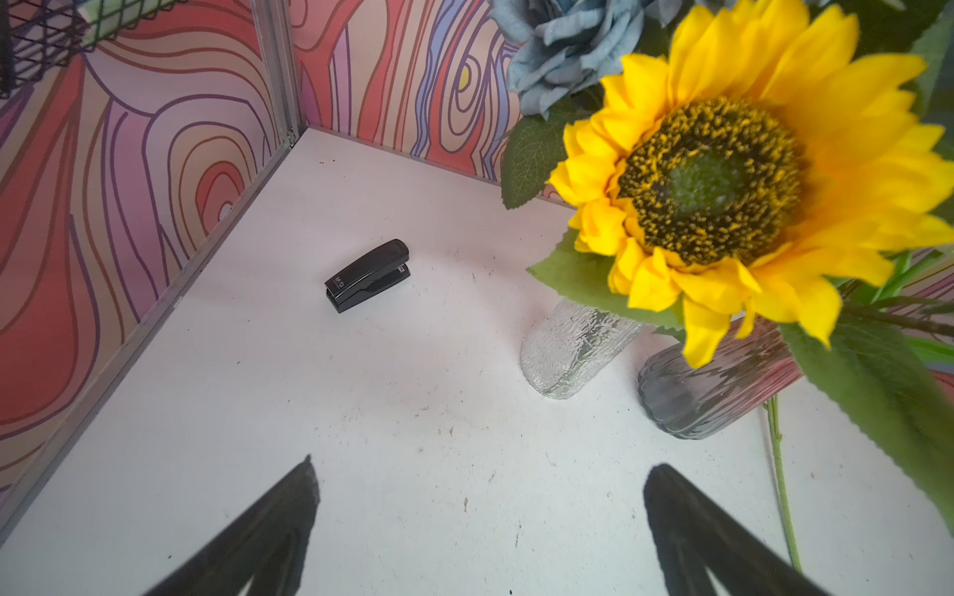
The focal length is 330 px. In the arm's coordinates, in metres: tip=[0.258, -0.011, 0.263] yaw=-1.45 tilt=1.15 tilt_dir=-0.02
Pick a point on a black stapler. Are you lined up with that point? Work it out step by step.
Black stapler: pixel (379, 269)
Going straight down, the gripper lands at: (396, 541)
Offset right in the image ≈ -0.058 m
Offset up in the image ≈ 0.240 m
Image right, in the arm's axes = (cos(yaw), sin(yaw)) = (cos(-1.45), sin(-1.45)) = (0.121, -0.993)
Image up, in the arm's axes = (-sin(yaw), cos(yaw)) = (0.993, 0.121)
Move = offset right × image right + offset up × image up = -0.058 × (0.121, -0.993) + 0.240 × (0.993, 0.121) = (0.231, 0.087) m
Target = tip + move = (0.258, -0.011) + (0.231, 0.087) = (0.489, 0.076) m
Distance to move = √(0.231² + 0.087²) = 0.247 m
Lined up (within 0.02 m)? 0.247 ≥ 0.02, so no
